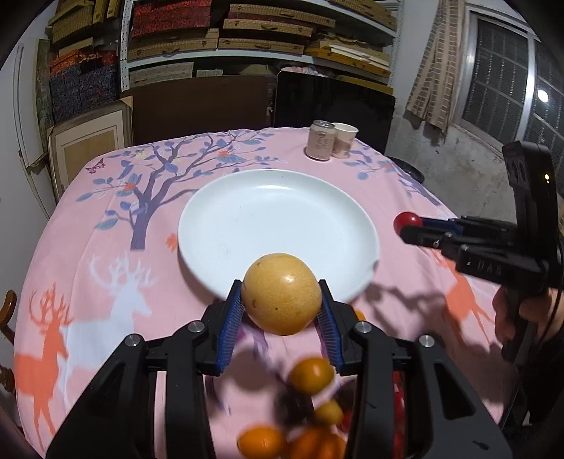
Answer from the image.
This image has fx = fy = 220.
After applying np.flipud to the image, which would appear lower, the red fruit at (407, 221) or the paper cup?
the paper cup

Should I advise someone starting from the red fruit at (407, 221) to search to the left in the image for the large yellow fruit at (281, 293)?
yes

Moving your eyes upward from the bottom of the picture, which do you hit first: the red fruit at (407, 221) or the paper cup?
the red fruit

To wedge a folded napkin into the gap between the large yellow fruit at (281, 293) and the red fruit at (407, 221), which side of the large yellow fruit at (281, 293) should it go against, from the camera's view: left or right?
right

